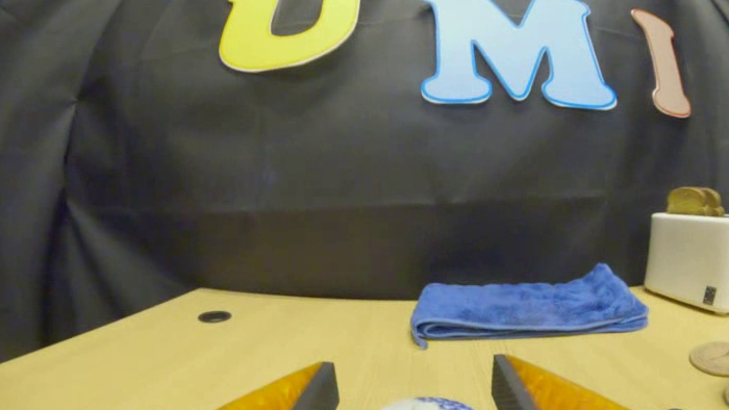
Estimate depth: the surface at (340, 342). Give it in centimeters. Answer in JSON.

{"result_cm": 41.5}

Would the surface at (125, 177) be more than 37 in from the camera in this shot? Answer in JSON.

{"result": false}

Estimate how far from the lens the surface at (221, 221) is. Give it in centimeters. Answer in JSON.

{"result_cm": 60.9}

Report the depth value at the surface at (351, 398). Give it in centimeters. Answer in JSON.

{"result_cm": 27.8}

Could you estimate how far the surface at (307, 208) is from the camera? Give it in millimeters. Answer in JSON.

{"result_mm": 582}

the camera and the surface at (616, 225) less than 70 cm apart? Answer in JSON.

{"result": true}

